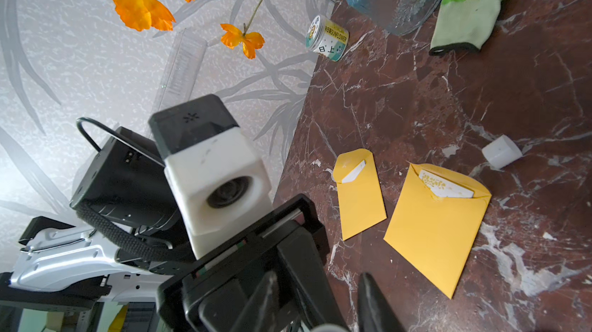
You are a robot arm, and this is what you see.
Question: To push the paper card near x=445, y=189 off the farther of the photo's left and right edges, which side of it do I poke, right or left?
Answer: Right.

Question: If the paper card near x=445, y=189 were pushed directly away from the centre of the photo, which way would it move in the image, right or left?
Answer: Right.

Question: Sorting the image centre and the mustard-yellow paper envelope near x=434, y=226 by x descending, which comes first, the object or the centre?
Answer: The object.

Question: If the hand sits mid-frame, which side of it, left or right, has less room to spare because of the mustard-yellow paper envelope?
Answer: Right.

